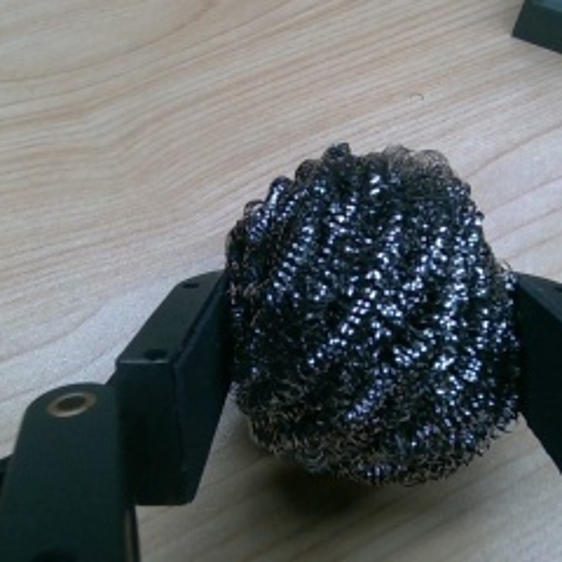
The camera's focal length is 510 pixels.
Operator: Jaw opening for the scourer, in mm?
Robot: 46
